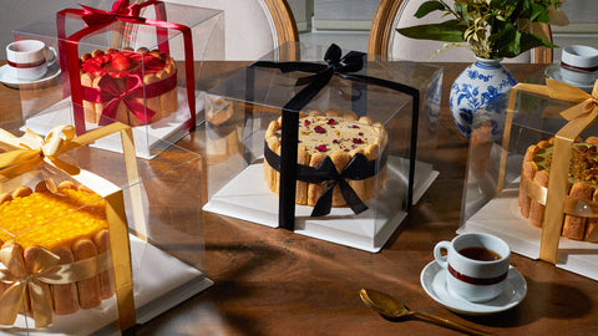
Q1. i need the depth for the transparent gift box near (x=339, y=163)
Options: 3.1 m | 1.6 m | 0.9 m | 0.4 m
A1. 1.6 m

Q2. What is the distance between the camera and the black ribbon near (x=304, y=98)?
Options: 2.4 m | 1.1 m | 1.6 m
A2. 1.6 m

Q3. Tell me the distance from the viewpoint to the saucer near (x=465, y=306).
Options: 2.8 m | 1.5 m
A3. 1.5 m

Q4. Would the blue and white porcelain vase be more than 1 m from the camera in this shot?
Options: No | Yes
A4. Yes

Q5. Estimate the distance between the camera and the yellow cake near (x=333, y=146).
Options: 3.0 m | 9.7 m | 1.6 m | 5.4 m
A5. 1.6 m

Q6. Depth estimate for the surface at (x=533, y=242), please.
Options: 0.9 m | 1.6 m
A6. 1.6 m

